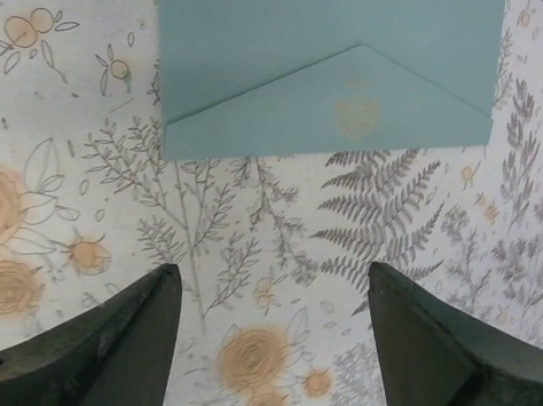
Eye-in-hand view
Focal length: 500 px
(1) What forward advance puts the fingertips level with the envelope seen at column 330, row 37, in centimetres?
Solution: 16.2 cm
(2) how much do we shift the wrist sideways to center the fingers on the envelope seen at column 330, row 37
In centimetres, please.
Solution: Right by 3.0 cm
